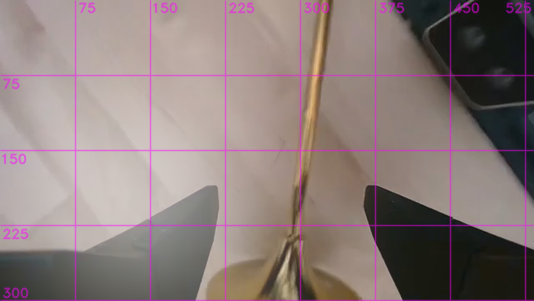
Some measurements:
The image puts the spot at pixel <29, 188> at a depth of 16 cm.
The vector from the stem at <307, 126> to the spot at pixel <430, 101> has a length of 6 cm.
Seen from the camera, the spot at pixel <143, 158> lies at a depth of 15 cm.
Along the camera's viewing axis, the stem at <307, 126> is 14 cm out.
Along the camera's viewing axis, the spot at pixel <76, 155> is 15 cm out.
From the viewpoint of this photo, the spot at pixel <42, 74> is 15 cm away.
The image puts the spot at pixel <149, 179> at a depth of 15 cm.
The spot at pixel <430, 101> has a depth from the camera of 13 cm.
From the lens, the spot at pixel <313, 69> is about 14 cm away.
